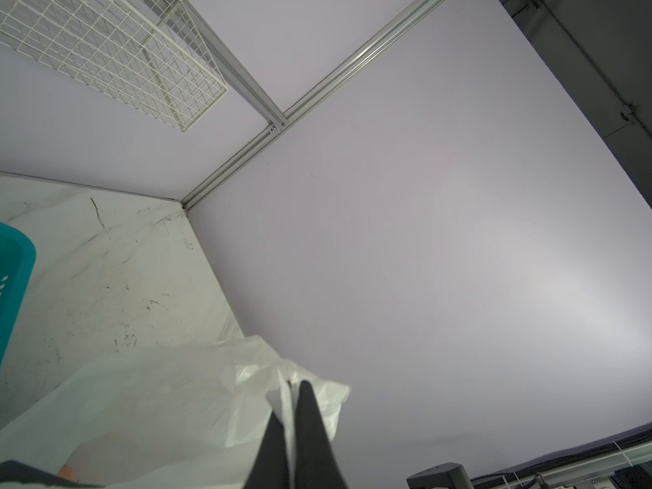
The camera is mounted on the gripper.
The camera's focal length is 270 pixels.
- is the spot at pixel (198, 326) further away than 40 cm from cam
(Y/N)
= Y
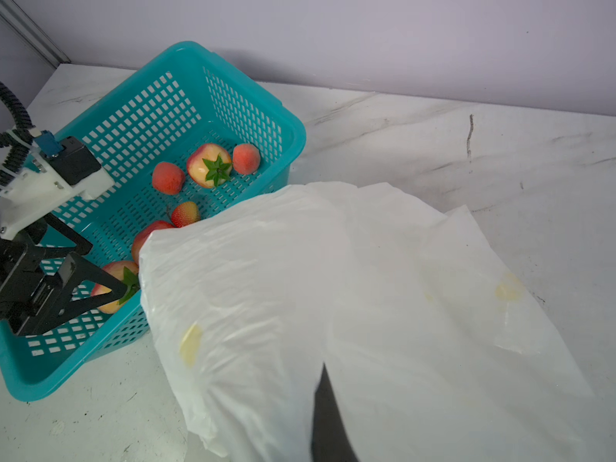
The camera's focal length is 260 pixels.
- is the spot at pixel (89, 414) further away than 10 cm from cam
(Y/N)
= Y
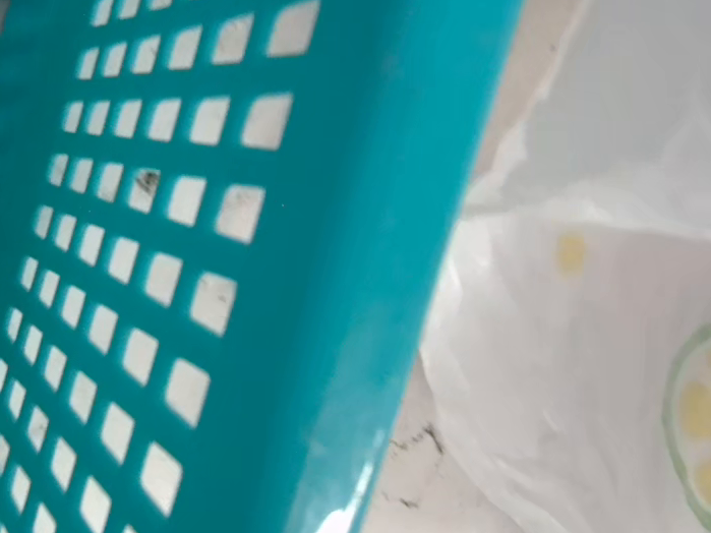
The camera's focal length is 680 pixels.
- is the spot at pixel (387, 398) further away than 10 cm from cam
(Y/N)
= N
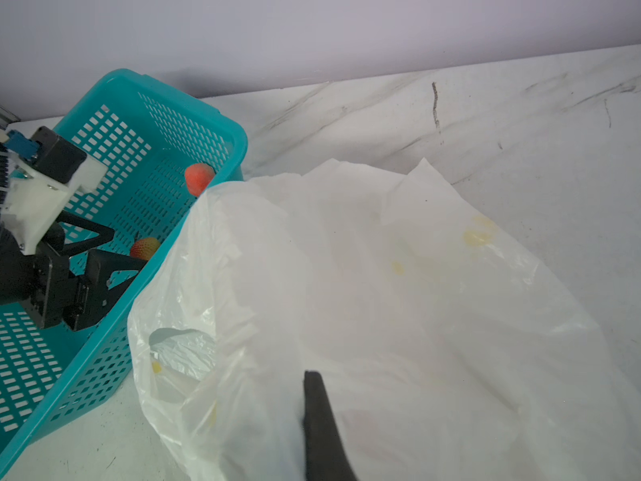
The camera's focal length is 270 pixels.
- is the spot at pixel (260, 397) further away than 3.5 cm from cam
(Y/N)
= Y
